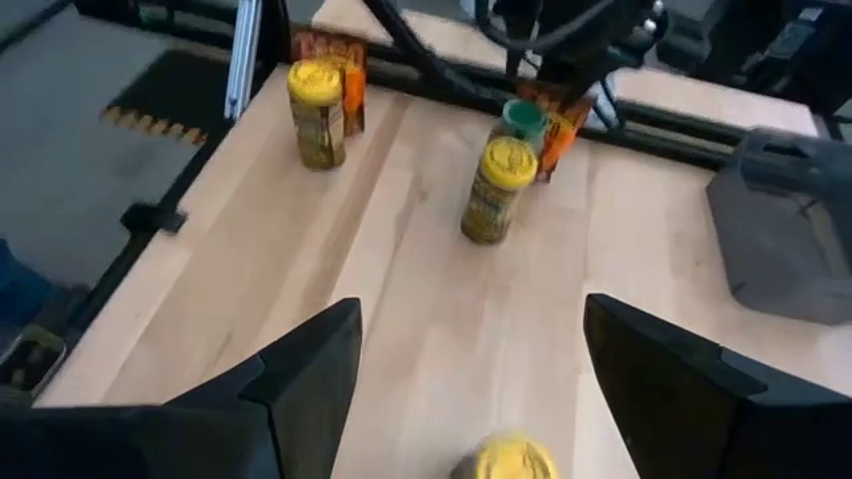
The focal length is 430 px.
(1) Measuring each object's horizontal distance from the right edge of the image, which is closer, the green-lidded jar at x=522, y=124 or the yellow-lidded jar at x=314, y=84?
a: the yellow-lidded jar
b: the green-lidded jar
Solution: b: the green-lidded jar
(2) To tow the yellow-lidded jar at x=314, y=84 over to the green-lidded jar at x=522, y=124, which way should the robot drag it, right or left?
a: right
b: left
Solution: a: right
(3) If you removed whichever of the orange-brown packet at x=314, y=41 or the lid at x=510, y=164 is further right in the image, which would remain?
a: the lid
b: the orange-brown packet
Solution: b: the orange-brown packet
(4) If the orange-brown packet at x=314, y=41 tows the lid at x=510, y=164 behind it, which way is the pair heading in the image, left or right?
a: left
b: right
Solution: a: left
